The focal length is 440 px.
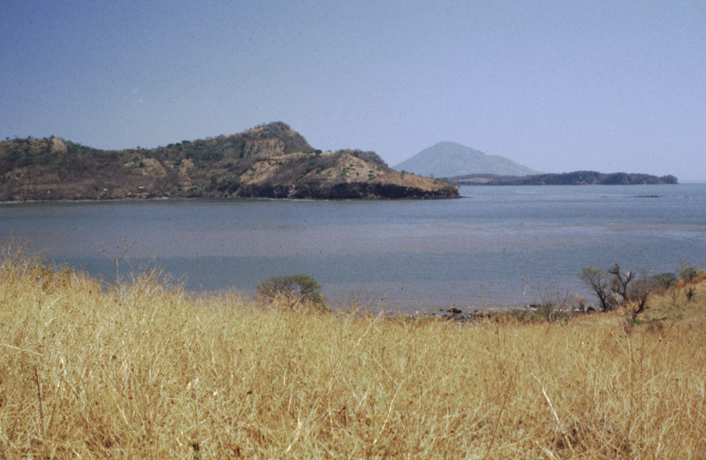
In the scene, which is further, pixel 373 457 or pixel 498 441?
pixel 498 441

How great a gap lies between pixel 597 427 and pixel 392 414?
150 cm

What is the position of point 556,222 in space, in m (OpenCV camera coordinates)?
(26.83, -1.00, 57.59)

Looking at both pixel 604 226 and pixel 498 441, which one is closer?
pixel 498 441

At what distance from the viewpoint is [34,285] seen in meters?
7.68

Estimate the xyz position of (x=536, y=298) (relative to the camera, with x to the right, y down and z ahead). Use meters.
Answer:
(8.26, 3.10, 19.59)

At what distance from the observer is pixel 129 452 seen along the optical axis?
2555mm

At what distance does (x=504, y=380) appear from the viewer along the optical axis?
13.4ft

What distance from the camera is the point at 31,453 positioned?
2.54 meters

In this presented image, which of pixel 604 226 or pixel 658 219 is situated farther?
pixel 658 219

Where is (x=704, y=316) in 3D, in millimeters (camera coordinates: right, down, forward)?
(11146, 2729, 13805)

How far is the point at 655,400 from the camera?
349 cm

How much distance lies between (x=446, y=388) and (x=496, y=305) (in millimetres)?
15122

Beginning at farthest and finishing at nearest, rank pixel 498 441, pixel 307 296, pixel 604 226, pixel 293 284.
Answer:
pixel 604 226 > pixel 293 284 > pixel 307 296 > pixel 498 441

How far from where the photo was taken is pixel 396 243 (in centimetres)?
3731

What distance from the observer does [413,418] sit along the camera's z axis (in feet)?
9.83

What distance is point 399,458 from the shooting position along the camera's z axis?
2.59 metres

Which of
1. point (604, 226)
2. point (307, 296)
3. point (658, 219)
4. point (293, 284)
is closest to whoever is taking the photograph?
point (307, 296)

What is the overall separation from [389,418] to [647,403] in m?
2.01

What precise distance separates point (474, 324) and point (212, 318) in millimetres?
6038

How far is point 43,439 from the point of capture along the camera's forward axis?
258 centimetres

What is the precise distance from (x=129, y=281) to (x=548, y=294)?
18.1 m

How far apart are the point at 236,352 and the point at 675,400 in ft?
12.1
